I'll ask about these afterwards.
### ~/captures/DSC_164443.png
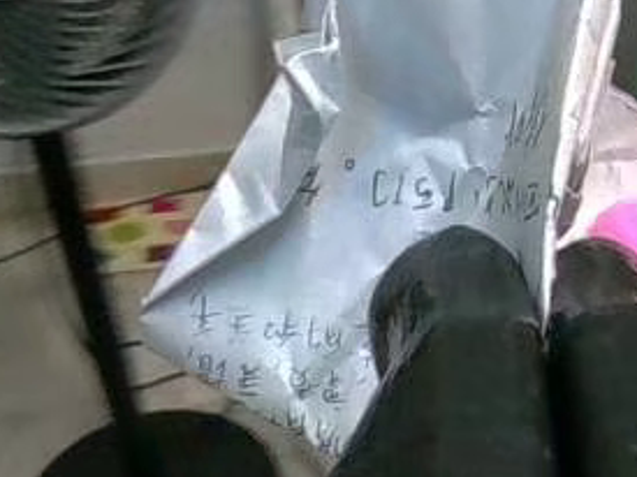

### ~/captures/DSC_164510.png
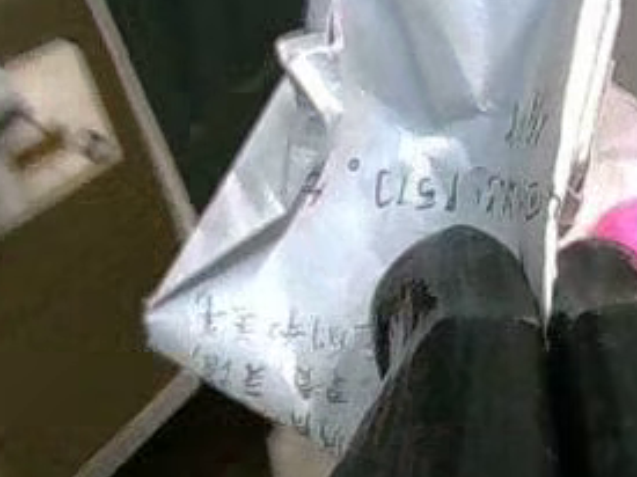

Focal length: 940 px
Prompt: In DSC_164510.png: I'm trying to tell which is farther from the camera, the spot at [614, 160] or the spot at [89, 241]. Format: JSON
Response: {"estimate": "spot at [89, 241]"}

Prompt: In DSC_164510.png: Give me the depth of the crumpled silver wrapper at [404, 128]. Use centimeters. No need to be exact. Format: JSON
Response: {"estimate_cm": 13}

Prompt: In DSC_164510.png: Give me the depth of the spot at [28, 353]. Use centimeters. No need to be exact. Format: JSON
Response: {"estimate_cm": 38}

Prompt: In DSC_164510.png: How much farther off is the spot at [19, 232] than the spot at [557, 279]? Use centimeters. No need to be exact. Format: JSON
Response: {"estimate_cm": 27}

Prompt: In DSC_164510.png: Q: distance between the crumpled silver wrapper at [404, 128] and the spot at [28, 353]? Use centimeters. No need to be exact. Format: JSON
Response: {"estimate_cm": 29}

